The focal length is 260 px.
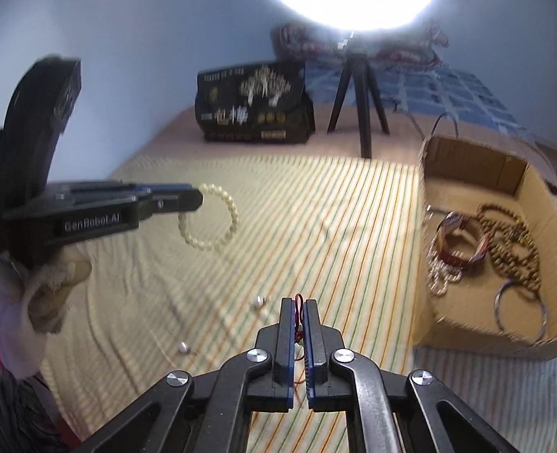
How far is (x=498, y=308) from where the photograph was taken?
0.157 meters

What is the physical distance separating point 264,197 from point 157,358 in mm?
231

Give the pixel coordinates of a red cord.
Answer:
[299,303]

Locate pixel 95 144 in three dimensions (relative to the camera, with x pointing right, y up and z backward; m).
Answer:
(-0.440, 0.200, -0.470)

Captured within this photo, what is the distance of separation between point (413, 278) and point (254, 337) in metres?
0.154

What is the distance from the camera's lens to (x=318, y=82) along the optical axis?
77.1 centimetres

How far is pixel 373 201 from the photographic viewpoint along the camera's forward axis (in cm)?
29.2

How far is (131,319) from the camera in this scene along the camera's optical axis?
0.771 feet

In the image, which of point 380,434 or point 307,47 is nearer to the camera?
point 380,434

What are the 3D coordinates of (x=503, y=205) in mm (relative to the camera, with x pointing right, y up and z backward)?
(294, 32, -237)

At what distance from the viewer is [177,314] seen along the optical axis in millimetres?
230

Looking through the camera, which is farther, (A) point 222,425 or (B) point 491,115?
(B) point 491,115

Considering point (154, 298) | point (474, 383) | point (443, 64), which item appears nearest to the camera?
point (474, 383)

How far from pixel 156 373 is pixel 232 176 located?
0.291 m

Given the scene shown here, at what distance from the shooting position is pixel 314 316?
0.103 m

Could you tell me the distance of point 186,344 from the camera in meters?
0.206

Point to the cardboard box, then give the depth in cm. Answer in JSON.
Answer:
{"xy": [498, 322], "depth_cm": 14.8}

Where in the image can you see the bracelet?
(213, 219)

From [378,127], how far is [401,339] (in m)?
0.408

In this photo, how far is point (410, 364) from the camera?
0.519ft
